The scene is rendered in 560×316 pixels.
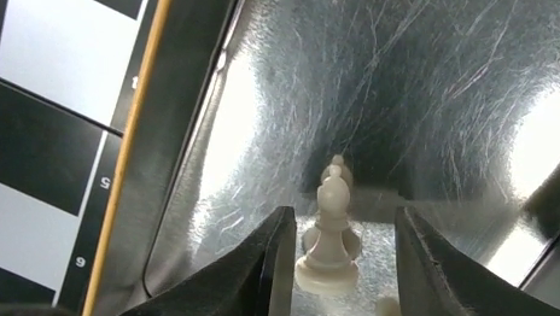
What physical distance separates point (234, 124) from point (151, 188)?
0.104 ft

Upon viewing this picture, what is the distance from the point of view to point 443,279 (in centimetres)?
8.7

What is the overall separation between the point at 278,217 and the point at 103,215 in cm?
6.1

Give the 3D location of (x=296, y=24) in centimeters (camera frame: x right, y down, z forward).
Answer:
(0.5, -3.6, 14.1)

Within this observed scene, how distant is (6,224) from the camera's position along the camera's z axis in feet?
0.56

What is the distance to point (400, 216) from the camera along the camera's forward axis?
0.427ft

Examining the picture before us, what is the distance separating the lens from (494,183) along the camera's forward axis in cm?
14.8

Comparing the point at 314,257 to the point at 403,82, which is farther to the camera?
the point at 314,257

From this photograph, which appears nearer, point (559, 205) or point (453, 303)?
point (453, 303)

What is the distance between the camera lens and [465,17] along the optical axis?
0.13 meters

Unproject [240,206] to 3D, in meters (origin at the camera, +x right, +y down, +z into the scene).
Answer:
(-0.012, 0.015, 0.168)

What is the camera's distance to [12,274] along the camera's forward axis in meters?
0.18

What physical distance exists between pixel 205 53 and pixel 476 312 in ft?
0.33

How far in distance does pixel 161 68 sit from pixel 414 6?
0.218 feet

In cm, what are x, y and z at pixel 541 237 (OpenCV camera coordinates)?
(8.0, 2.4, 15.1)

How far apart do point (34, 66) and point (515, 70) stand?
0.420 feet

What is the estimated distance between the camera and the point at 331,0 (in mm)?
137

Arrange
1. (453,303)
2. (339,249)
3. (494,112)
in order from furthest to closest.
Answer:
(339,249), (494,112), (453,303)

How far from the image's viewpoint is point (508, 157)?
0.14 metres

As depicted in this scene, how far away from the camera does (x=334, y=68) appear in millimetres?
144

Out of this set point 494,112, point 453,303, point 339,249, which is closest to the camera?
point 453,303

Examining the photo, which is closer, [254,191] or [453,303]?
[453,303]

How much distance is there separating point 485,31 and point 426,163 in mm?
41
